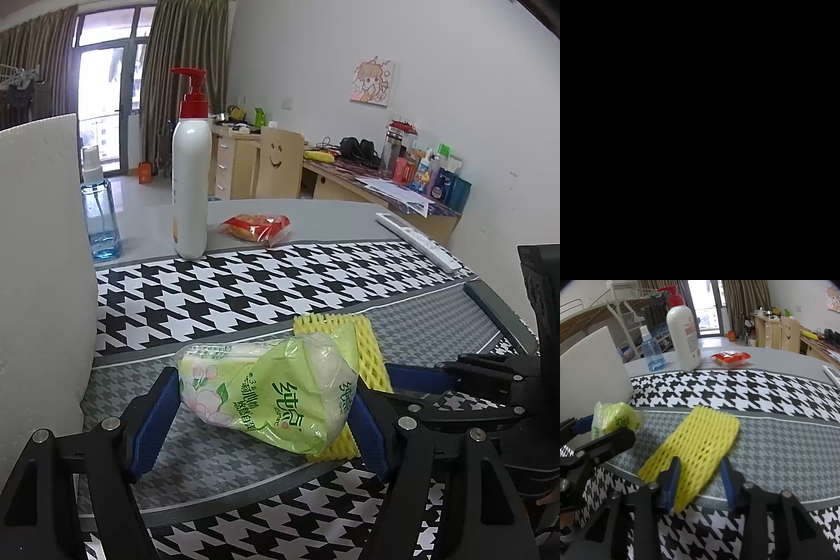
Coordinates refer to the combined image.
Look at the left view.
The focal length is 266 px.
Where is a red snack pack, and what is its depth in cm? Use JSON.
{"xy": [256, 226], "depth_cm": 30.9}
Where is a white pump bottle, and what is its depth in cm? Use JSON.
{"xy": [190, 189], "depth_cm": 22.3}
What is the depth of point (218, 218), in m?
0.363
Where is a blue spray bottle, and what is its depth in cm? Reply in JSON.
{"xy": [99, 215], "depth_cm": 22.9}
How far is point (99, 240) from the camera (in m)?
0.243
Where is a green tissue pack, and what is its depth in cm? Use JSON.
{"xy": [269, 389], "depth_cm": 9.5}
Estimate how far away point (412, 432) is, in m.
0.066
